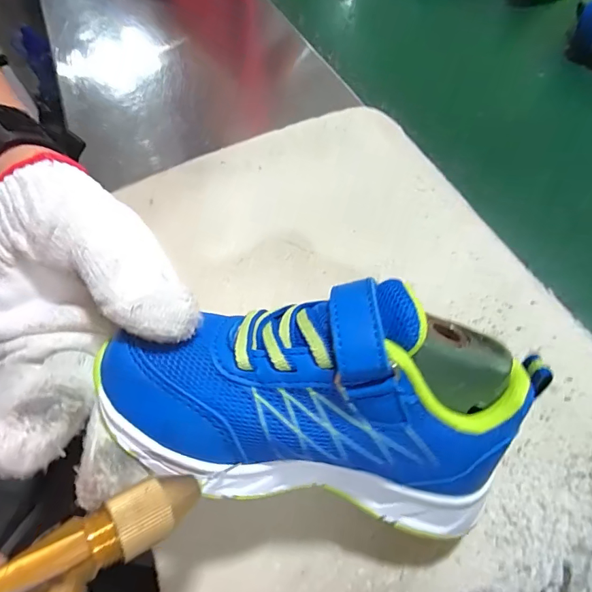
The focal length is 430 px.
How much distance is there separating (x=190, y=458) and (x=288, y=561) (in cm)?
7.8

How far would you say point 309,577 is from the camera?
18.2cm

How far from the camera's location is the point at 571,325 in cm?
23.7

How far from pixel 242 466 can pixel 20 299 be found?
0.398 ft

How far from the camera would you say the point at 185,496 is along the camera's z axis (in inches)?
5.27

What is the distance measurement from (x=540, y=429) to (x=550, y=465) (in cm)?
1.6

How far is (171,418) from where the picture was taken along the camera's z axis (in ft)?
0.464

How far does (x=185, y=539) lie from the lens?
7.55 inches

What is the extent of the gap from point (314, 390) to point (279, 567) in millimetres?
98

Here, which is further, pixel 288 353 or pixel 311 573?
pixel 311 573

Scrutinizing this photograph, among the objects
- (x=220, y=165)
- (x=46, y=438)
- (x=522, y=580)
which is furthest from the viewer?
(x=220, y=165)

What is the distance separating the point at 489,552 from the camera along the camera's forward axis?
18.0 cm

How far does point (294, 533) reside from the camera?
0.190 meters

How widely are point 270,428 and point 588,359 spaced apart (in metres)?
0.180

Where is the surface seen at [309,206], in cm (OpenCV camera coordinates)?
(0.9, -6.0, 29.1)

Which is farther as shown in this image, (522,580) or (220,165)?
(220,165)

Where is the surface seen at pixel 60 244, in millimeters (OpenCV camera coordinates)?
(-92, -20, 170)

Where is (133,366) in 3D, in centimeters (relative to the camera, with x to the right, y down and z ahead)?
(-5.4, 2.3, 14.5)

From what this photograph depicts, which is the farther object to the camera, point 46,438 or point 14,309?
point 14,309

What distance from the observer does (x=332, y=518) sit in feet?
0.628

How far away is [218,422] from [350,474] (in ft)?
0.172

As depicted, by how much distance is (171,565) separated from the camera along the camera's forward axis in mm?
189

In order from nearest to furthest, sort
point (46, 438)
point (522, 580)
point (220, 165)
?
point (46, 438)
point (522, 580)
point (220, 165)
